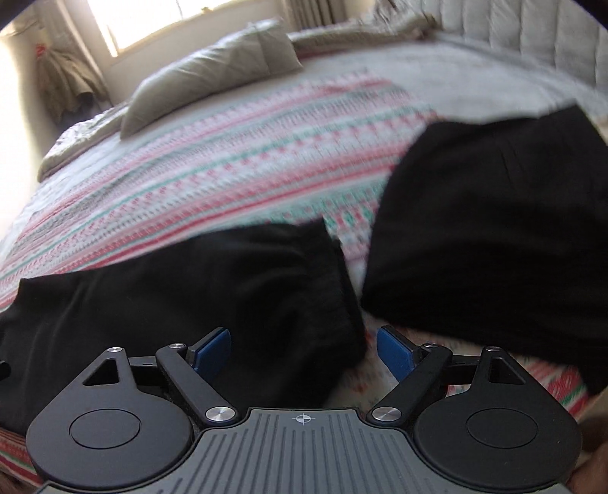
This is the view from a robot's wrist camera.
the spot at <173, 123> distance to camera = 654mm
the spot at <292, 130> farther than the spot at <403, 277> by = 240mm
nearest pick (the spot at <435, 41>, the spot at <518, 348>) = The spot at <518, 348>
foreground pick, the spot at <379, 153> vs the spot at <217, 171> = The spot at <379, 153>
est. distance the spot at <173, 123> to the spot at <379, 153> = 618mm
